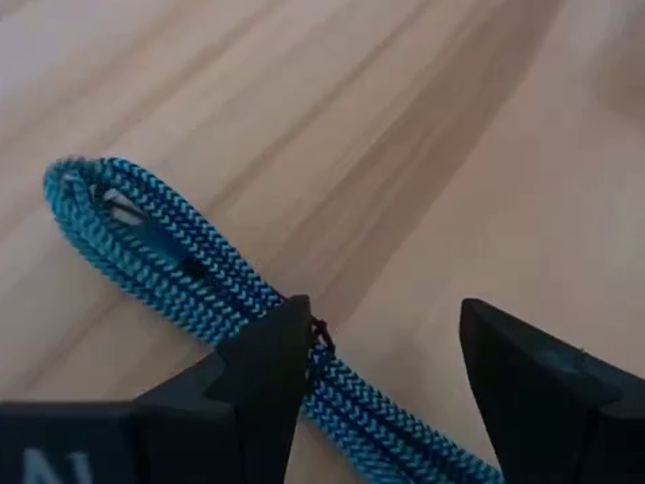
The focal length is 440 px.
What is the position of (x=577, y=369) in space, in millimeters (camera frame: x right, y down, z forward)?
(41, 20, 66)

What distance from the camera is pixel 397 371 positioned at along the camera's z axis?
11.2 cm

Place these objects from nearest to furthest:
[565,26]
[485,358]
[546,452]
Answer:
[546,452] → [485,358] → [565,26]

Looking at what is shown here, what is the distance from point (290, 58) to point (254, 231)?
0.061 m

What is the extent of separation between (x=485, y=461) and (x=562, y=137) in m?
0.110

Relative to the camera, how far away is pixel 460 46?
0.508 ft

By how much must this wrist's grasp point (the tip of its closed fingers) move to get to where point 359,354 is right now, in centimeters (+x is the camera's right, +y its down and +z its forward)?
(-0.7, 0.9, 0.4)

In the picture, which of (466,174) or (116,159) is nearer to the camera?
(116,159)

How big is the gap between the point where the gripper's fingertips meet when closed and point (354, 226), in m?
0.030

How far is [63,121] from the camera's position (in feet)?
0.401

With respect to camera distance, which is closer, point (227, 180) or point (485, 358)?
point (485, 358)

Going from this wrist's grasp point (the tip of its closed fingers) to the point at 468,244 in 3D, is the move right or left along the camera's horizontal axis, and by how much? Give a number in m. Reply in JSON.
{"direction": "right", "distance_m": 0.027}

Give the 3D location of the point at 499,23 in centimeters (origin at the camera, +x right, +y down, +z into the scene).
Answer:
(6.8, -8.4, 16.2)

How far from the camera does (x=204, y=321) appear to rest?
0.102 m

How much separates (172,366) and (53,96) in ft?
0.270

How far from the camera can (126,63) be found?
0.132 meters

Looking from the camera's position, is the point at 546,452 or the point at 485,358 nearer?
the point at 546,452

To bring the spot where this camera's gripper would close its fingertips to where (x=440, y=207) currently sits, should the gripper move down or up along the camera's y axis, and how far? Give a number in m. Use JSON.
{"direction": "up", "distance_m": 0.031}

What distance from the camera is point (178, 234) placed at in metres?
0.104

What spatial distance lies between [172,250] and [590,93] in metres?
0.157

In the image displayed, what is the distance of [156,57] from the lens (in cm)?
13.4

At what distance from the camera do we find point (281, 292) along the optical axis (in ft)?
0.376

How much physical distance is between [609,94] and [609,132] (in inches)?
0.71

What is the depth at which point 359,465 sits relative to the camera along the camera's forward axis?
3.87 inches

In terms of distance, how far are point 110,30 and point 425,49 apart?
0.102 metres

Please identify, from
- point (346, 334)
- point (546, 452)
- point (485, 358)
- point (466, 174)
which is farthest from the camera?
point (466, 174)

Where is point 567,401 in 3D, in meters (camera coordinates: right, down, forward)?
(0.036, 0.023, 0.061)
